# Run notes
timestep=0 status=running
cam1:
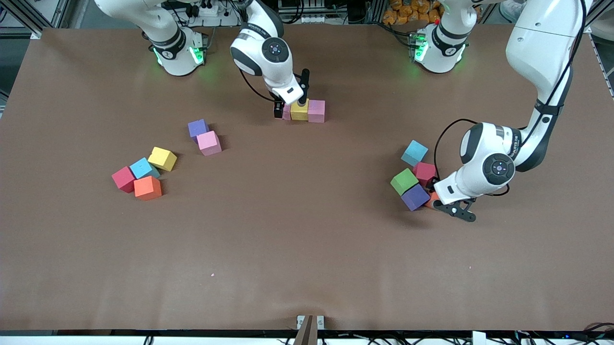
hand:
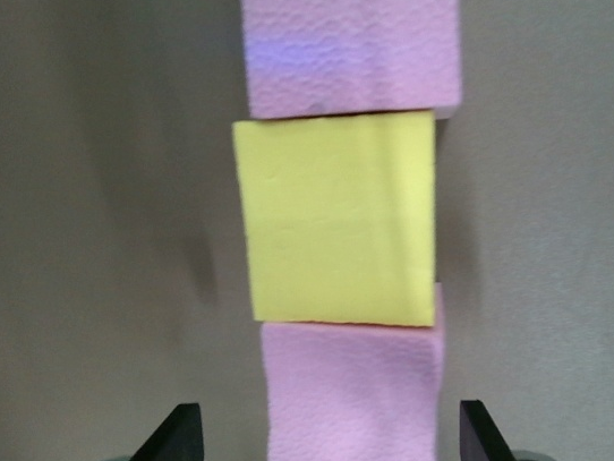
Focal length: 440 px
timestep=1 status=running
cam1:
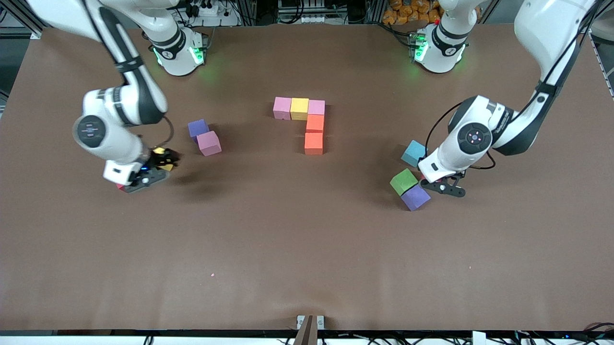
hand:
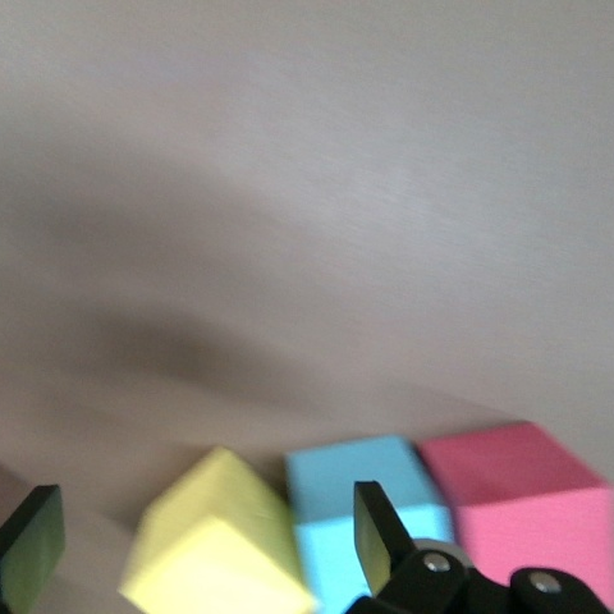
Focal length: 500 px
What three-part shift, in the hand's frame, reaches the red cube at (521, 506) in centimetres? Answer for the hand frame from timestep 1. 12.5 centimeters right, 2.5 centimeters down and 3.3 centimeters forward to get there.
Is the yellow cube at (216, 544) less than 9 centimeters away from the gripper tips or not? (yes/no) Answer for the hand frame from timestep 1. yes
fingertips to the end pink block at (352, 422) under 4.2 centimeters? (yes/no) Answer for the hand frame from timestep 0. yes
